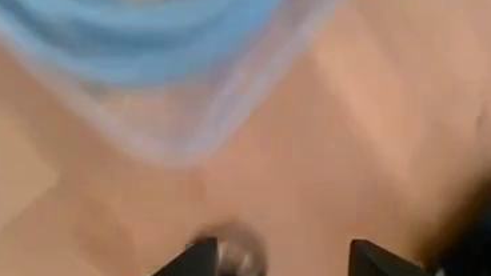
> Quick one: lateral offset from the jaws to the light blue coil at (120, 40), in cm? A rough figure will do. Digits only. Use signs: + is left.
7
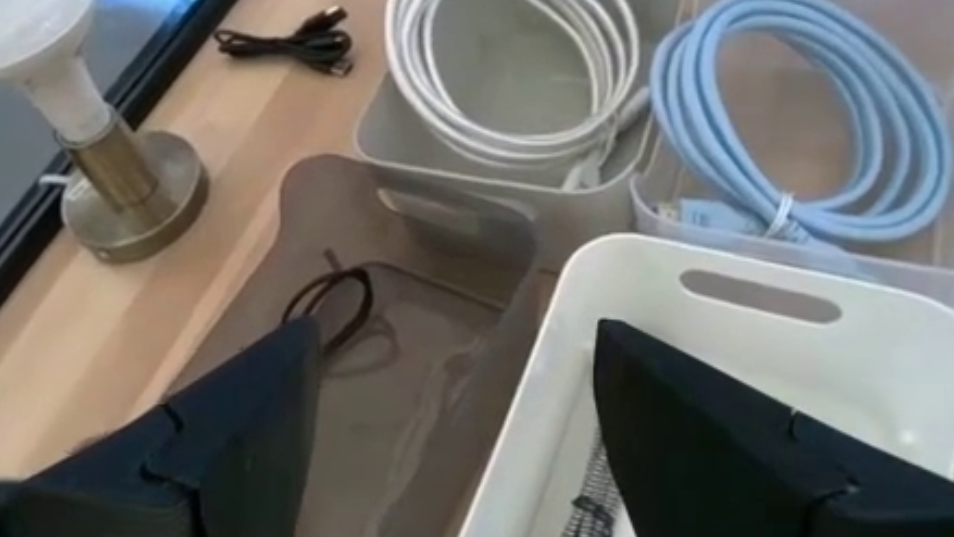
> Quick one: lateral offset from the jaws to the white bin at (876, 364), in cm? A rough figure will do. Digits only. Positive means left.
-17
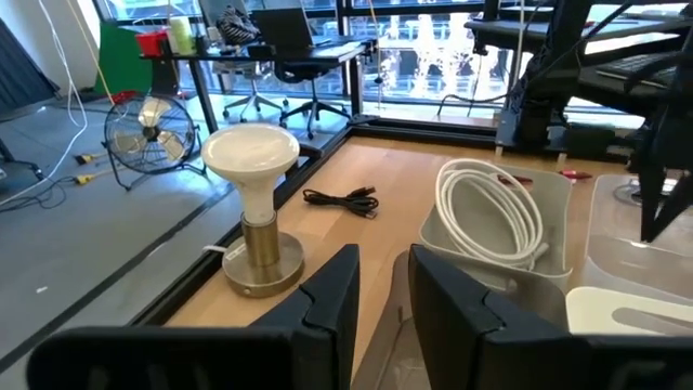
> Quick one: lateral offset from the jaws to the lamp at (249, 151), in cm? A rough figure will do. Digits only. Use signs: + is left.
11
